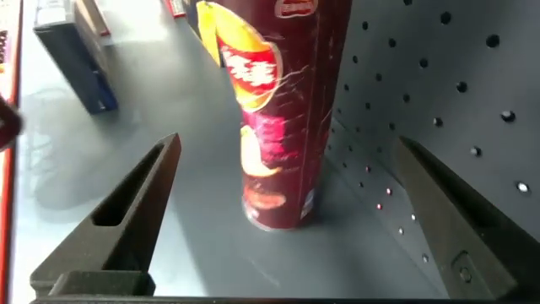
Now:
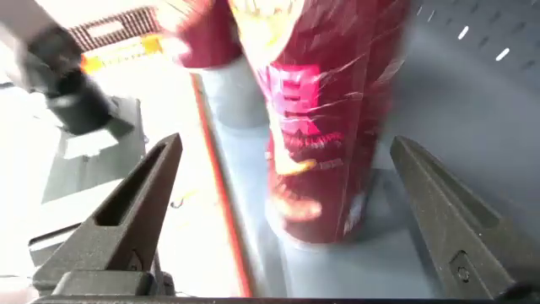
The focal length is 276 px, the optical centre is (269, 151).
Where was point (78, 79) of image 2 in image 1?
out of view
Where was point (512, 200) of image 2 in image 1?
[283, 268]
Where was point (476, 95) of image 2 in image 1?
hidden
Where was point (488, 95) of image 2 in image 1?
hidden
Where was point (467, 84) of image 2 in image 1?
hidden
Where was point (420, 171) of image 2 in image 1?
on the gripper
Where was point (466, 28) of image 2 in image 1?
hidden
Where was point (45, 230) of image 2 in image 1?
out of view
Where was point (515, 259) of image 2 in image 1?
on the gripper
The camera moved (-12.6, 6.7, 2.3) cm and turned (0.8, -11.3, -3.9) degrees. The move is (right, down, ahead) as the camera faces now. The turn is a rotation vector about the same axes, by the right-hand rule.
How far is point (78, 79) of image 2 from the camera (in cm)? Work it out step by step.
Match in image 1: out of view, so can't triangulate
Depth ≈ 39.0 cm
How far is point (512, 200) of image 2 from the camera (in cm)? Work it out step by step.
Match in image 1: (283, 268)
Lens distortion: small
Without the rotation = (283, 268) rotated by (-0.8, 11.3, 3.9) degrees = (331, 278)
Shift in x = 331 − 512 = -181 px
Pixels from centre = 331 − 269 = 62 px
Depth = (focal length × move right − pixels from centre × move ahead) / shift = (276 × (-12.6) − 62 × 2.3) / (-181) = (-3477.6 − 142.6) / (-181) = -3620.2 / (-181) = 20.0 cm
